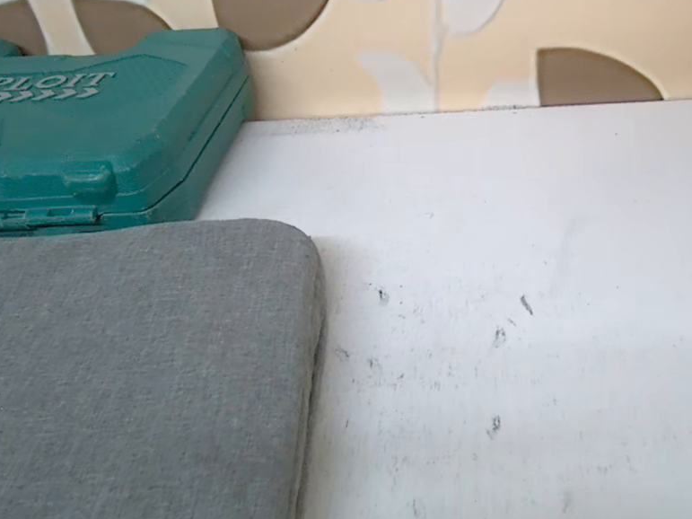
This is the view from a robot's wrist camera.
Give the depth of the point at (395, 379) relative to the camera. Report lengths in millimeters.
roughly 270mm
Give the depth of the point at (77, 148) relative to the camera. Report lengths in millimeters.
roughly 350mm
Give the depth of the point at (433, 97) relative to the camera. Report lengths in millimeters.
roughly 493mm
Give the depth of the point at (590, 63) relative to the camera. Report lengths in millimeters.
roughly 467mm
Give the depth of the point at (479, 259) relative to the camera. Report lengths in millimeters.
roughly 329mm
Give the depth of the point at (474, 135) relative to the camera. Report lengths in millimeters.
roughly 444mm
